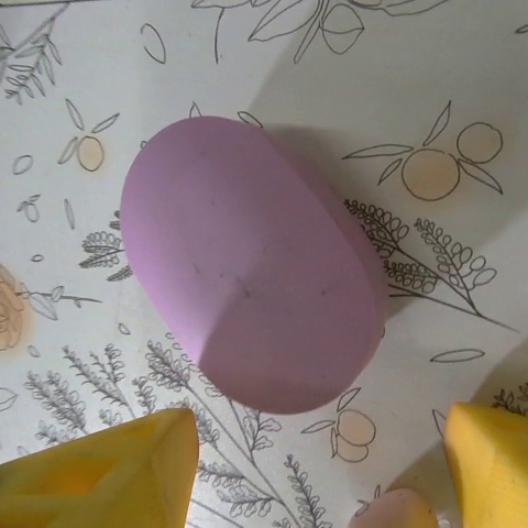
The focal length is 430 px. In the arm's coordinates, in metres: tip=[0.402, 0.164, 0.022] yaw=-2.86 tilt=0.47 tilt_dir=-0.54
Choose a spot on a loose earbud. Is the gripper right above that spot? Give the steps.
Loose earbud: at (395, 512)
Where the gripper would land: (335, 409)
Gap right in the picture ≈ 0.016 m
Gap up in the picture ≈ -0.017 m
Picture right, in the arm's axes = (cos(yaw), sin(yaw)) = (cos(-2.86), sin(-2.86)) = (-0.961, -0.278)
Picture up, in the arm's axes = (-sin(yaw), cos(yaw)) = (0.278, -0.961)
Move = gap right × picture right + gap up × picture up = 0.016 × (-0.961, -0.278) + (-0.017) × (0.278, -0.961) = (-0.020, 0.012) m
Target = tip + move = (0.402, 0.164) + (-0.020, 0.012) = (0.382, 0.176) m
Distance to move = √((-0.020)² + 0.012²) = 0.023 m
Lined up (within 0.02 m)? 0.023 ≥ 0.02, so no
